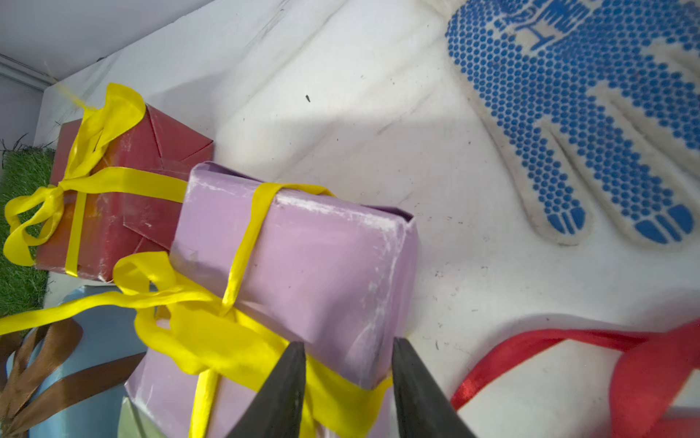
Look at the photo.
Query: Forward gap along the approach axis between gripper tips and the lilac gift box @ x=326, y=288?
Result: Roughly 0.015 m.
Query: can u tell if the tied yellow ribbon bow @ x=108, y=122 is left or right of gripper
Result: Left.
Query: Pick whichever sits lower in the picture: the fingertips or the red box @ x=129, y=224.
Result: The fingertips.
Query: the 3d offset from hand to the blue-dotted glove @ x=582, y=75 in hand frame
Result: 0.129 m to the right, 0.091 m up and 0.091 m forward.
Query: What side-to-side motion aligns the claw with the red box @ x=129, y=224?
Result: 0.167 m to the left.
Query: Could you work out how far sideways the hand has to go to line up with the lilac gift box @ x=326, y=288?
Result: 0.009 m to the left.
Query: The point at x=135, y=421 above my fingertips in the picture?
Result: No.
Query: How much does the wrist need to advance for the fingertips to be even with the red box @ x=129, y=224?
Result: Roughly 0.101 m.
